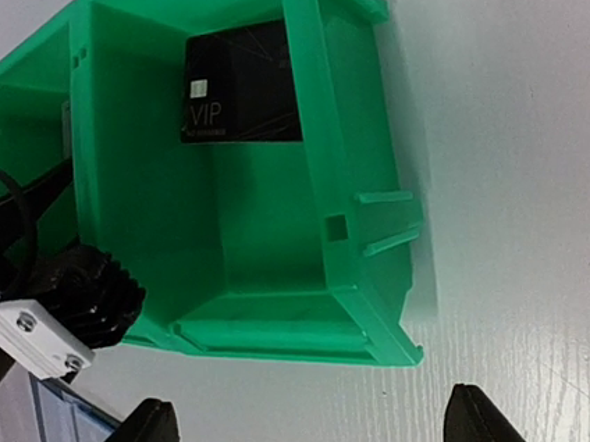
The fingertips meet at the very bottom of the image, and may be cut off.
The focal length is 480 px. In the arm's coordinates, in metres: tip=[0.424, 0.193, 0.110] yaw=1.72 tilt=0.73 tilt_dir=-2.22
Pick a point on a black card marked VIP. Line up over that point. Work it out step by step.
Black card marked VIP: at (235, 96)
Spot straight below the gripper: (407, 341)
Gap right in the picture ≈ -0.085 m
Gap up in the picture ≈ 0.095 m
Picture right, in the arm's axes = (cos(yaw), sin(yaw)) = (cos(1.72), sin(1.72)) = (-0.149, 0.989)
Picture up, in the arm's axes = (-sin(yaw), cos(yaw)) = (-0.989, -0.149)
Move = gap right × picture right + gap up × picture up = -0.085 × (-0.149, 0.989) + 0.095 × (-0.989, -0.149) = (-0.081, -0.098) m
Target = tip + move = (0.424, 0.193) + (-0.081, -0.098) = (0.343, 0.095) m
Length of the move = √((-0.081)² + (-0.098)²) = 0.127 m
Already lined up (within 0.02 m)? 0.127 ≥ 0.02, so no
